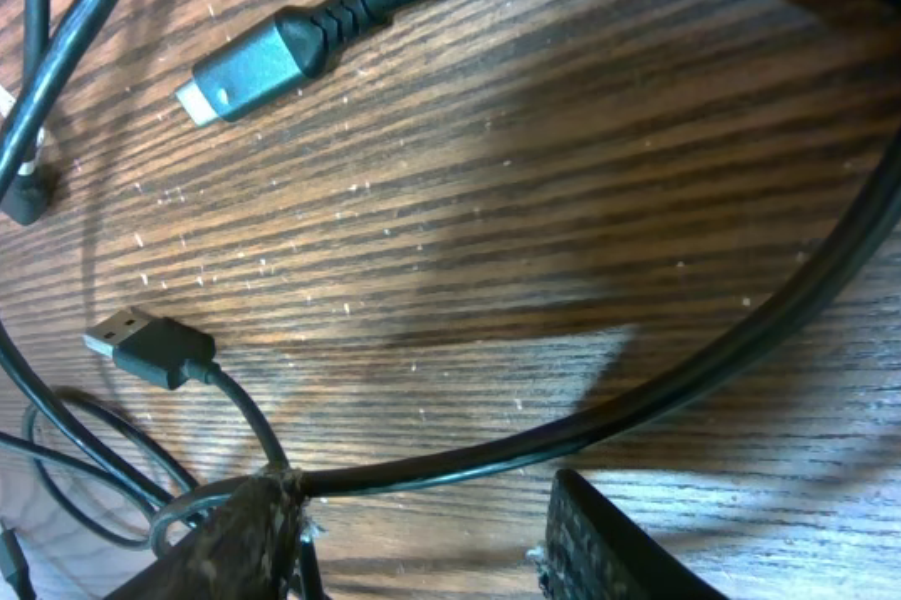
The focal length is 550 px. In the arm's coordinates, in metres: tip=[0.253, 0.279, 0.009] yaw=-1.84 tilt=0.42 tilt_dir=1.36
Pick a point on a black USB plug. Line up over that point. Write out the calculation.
Black USB plug: at (158, 349)
Going straight down, the gripper lands at: (456, 451)
Offset right in the picture ≈ -0.077 m
Offset up in the picture ≈ 0.005 m
Picture right, in the arm's axes = (cos(yaw), sin(yaw)) = (cos(-1.84), sin(-1.84)) = (-0.266, -0.964)
Picture up, in the arm's axes = (-sin(yaw), cos(yaw)) = (0.964, -0.266)
Move = offset right × picture right + offset up × picture up = -0.077 × (-0.266, -0.964) + 0.005 × (0.964, -0.266) = (0.025, 0.073) m
Target = tip + move = (0.253, 0.279) + (0.025, 0.073) = (0.278, 0.352) m
Distance to move = √(0.025² + 0.073²) = 0.077 m
Lined up to begin with (within 0.02 m)? 0.077 ≥ 0.02, so no
